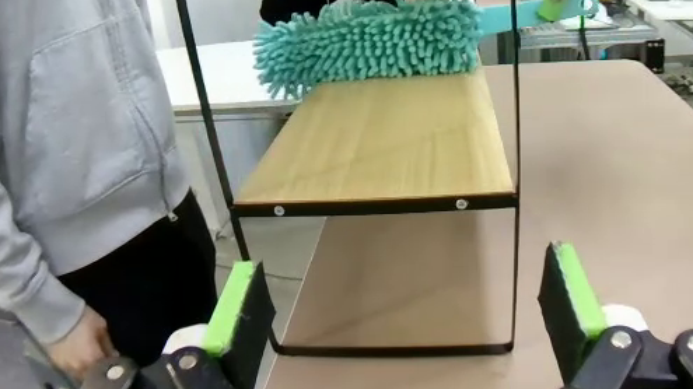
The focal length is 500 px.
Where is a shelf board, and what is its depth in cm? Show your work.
Location: (378, 143)
Endpoints: (269, 148), (500, 137)
Size in pixels = sqrt((500 - 269)^2 + (148 - 137)^2) = 231 px
Physical size: about 19.8 cm
Distance = focal length * physical size / size in pixels = 500 * 19.8 / 231 = 42.9 cm
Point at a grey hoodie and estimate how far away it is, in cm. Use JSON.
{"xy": [48, 161], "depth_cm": 43.9}
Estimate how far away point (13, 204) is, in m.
0.420
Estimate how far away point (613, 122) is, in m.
0.755
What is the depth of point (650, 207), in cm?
53.5
